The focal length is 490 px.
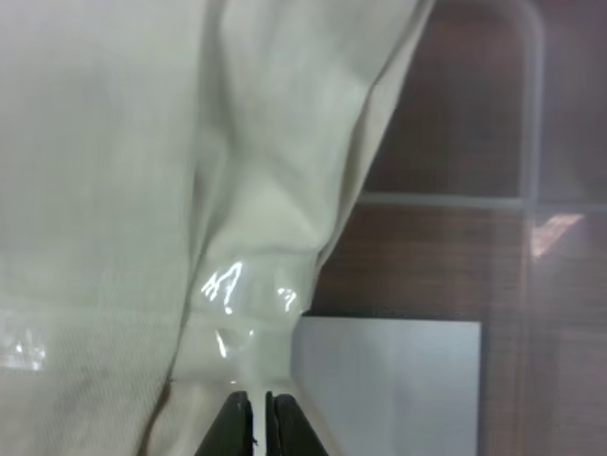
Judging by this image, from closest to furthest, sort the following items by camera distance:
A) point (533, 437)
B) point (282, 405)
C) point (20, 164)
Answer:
1. point (282, 405)
2. point (20, 164)
3. point (533, 437)

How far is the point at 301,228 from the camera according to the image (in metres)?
0.120

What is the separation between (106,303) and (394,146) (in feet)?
0.366

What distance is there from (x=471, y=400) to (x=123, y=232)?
0.429 feet

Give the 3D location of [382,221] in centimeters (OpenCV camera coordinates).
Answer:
(2.7, -0.2, 17.6)

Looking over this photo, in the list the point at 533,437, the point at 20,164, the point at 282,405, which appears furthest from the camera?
the point at 533,437

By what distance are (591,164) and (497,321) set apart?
0.212 ft

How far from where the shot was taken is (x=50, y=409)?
114 millimetres

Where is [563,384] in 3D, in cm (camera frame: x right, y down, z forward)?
(9.0, 5.4, 17.6)

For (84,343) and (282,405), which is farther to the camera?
(84,343)

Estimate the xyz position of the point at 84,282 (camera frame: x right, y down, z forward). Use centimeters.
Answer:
(-5.1, 1.3, 11.1)

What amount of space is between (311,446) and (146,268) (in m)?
0.062

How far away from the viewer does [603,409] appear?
0.577ft

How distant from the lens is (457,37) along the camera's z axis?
179mm

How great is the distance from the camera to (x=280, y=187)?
0.114 m

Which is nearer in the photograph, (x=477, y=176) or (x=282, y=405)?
(x=282, y=405)

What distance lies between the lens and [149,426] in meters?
0.124

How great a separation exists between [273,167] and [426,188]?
8.2 centimetres

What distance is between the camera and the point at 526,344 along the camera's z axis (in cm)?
17.6

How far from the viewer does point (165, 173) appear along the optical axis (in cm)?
10.8

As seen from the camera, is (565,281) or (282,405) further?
(565,281)

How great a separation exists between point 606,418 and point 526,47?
133mm

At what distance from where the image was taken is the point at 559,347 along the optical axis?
176 millimetres
